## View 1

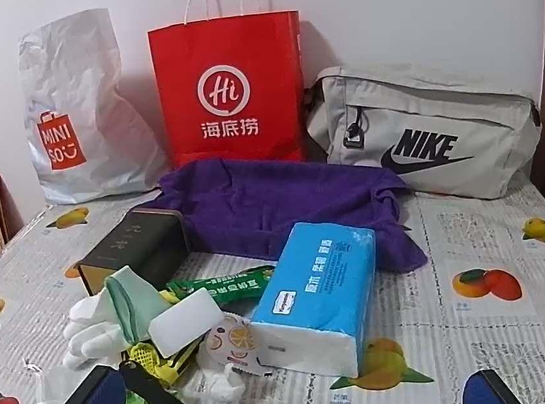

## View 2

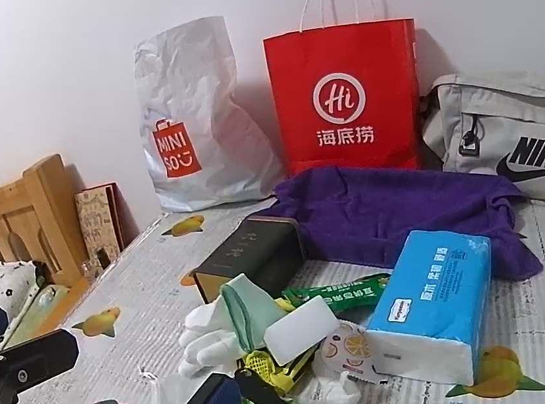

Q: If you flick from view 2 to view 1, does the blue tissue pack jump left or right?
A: left
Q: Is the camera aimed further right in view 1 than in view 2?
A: yes
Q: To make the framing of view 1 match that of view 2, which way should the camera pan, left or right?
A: left
